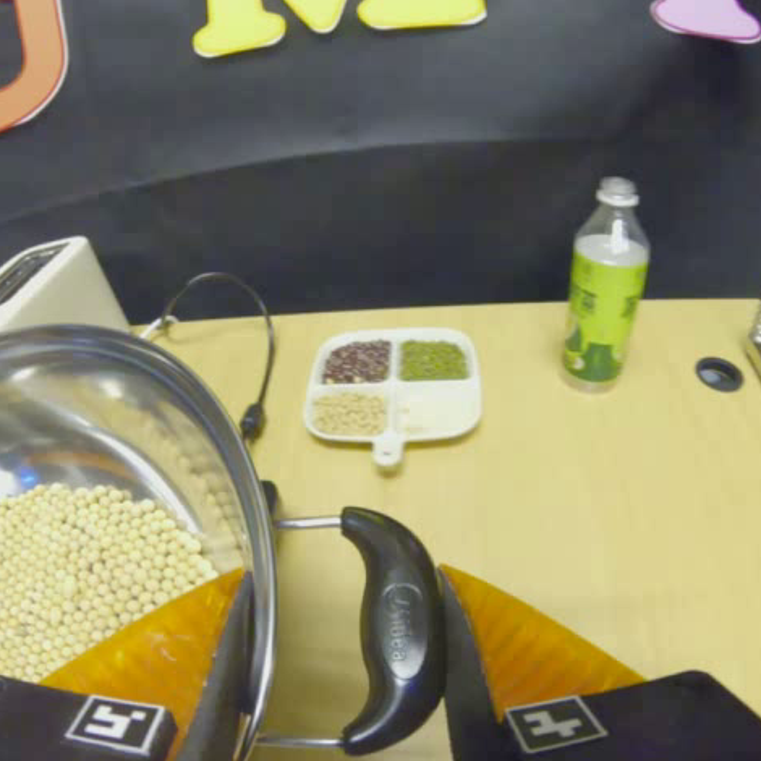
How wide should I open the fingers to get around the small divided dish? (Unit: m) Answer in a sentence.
Side to side, the width of the small divided dish is about 0.162 m.
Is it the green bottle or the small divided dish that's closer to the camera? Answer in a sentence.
Depth-wise, of the green bottle and the small divided dish, the nearer is the green bottle.
